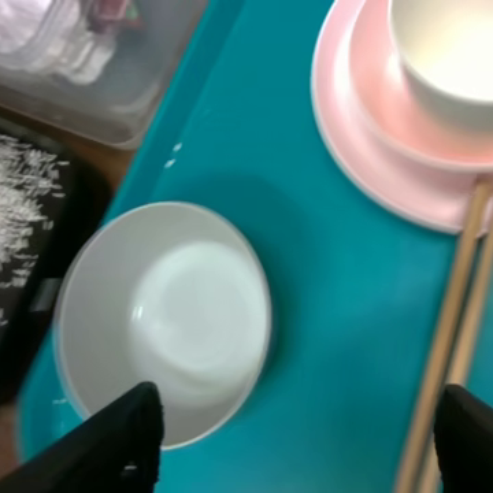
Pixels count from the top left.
Would you need to subtract from the chopstick near [460, 363]'s x-coordinate to reach the centre's x?
yes
Would swinging the camera right bring the white bowl near [166, 300] closer to the middle of the image?
no
If I add a logo on one half, which half keeps it off the part of the white bowl near [166, 300], right or left?
right
